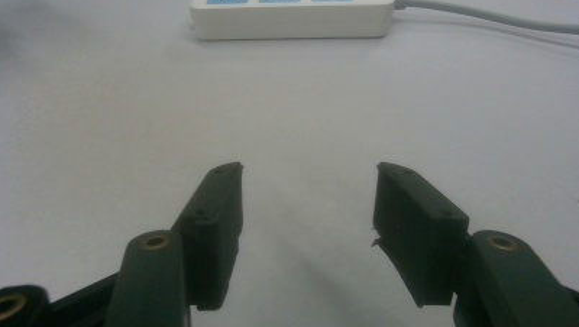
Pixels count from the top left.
From the viewpoint of this photo, the strip at (291, 16) is 25.3 centimeters away.
The photo places the surface at (70, 133) at a depth of 19.8 centimeters.
The surface at (524, 68) has a depth from the camera of 23.9 centimeters.
The depth of the surface at (390, 187) is 9.0 centimeters.
Along the camera's viewing axis, the surface at (351, 224) is 15.6 centimeters out.
